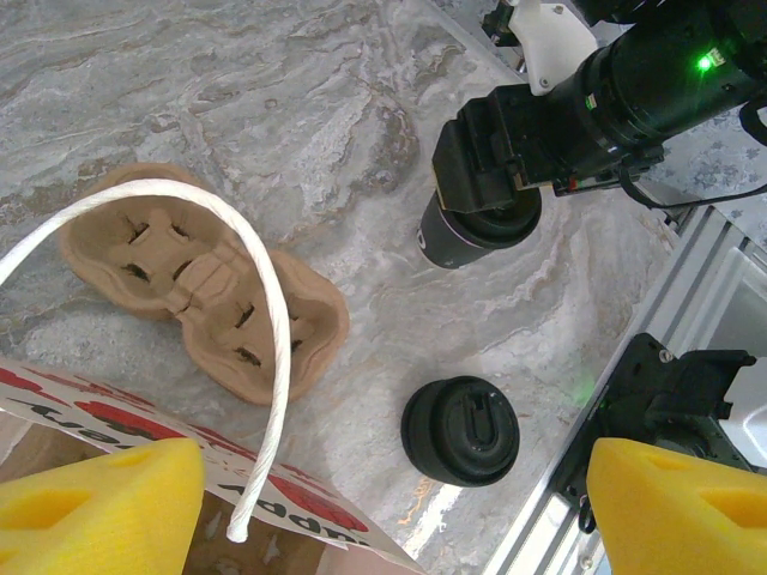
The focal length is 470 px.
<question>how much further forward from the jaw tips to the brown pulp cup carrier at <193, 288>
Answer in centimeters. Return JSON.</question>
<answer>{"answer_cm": 23.5}</answer>
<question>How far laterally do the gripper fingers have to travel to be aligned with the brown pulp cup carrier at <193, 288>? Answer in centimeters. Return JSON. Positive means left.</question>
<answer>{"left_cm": 14.6}</answer>
